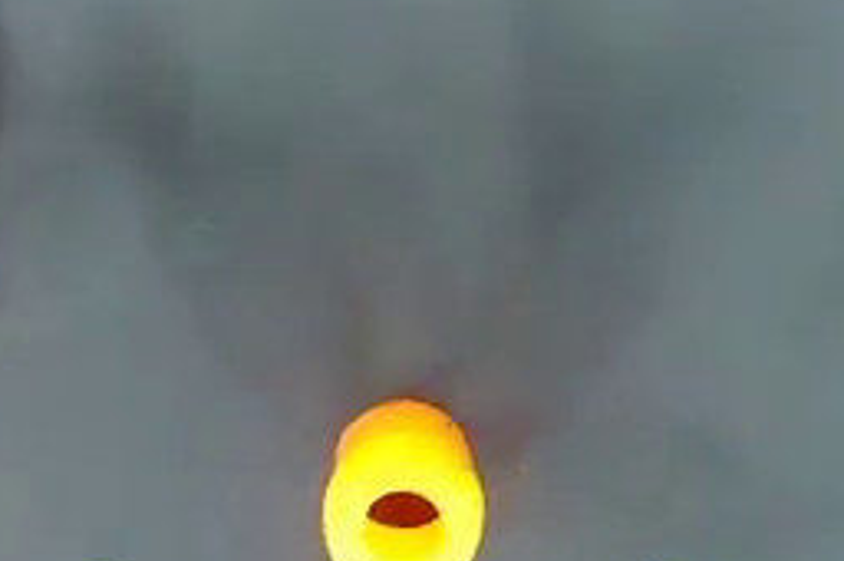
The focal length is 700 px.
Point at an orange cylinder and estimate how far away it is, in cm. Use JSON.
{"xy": [403, 509], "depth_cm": 12.6}
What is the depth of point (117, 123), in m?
0.167
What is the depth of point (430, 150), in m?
0.167
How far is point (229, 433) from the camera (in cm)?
16.9
